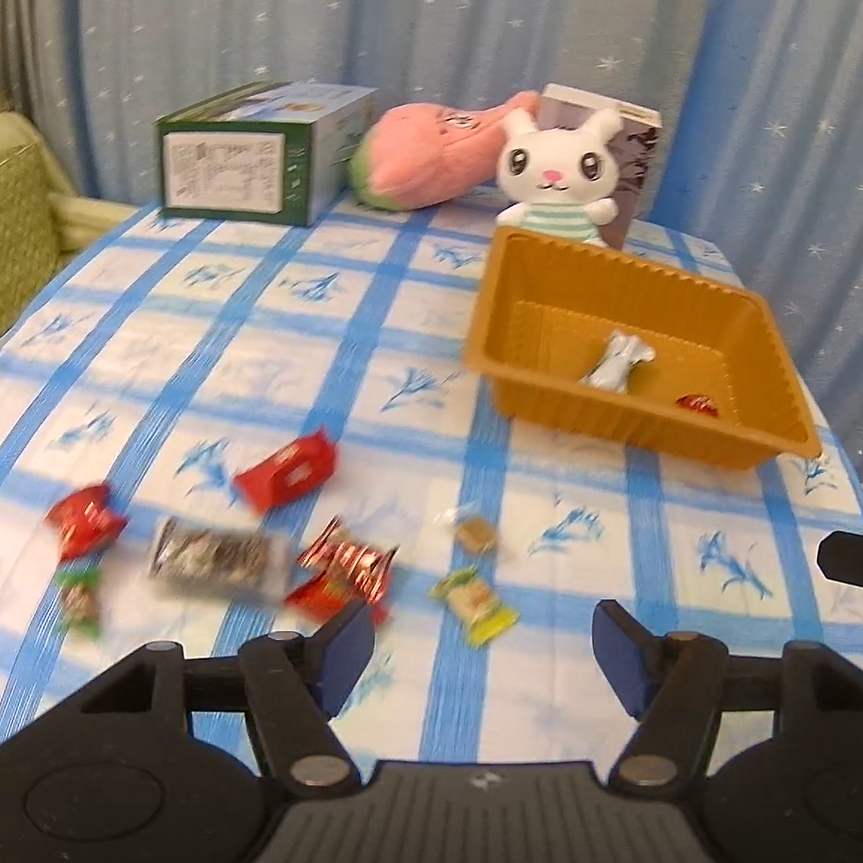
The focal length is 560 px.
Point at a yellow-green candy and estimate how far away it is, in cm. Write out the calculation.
Position in the image: (472, 604)
Edges: (449, 573), (498, 635)
Span in pixels = √((498 − 449)² + (635 − 573)²) = 79 px
Physical span ≈ 4.5 cm
Depth = focal length × physical span ÷ span in pixels = 560 × 4.5 ÷ 79 = 31.9 cm
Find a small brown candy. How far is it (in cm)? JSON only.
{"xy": [472, 531], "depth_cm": 33.3}
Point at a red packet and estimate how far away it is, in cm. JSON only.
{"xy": [285, 471], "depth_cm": 31.8}
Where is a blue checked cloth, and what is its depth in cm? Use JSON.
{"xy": [319, 352], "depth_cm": 42.9}
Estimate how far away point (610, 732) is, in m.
0.273
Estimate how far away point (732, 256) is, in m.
0.779
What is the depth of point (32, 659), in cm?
22.6
